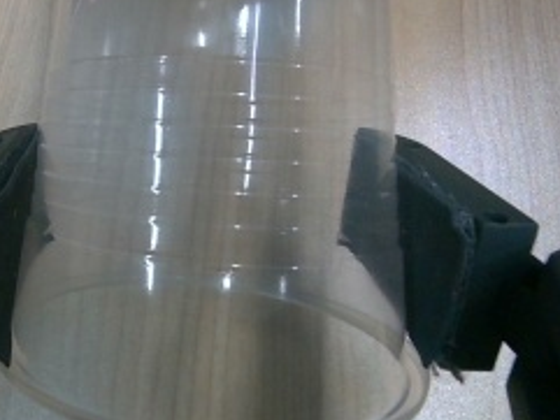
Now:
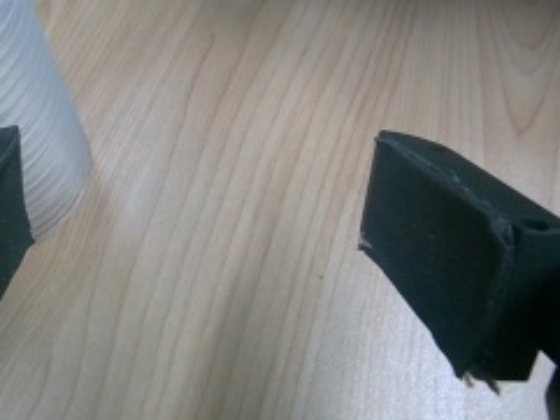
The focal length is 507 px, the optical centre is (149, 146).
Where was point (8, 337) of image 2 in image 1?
out of view
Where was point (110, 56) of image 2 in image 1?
out of view
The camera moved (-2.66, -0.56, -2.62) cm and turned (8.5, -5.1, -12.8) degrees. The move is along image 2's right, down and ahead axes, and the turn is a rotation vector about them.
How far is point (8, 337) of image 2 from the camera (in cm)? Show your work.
Match in image 1: out of view, so can't triangulate
Depth by eye ~ 17.0 cm
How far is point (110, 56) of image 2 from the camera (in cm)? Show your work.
Match in image 1: out of view, so can't triangulate
Depth by eye ~ 24.0 cm
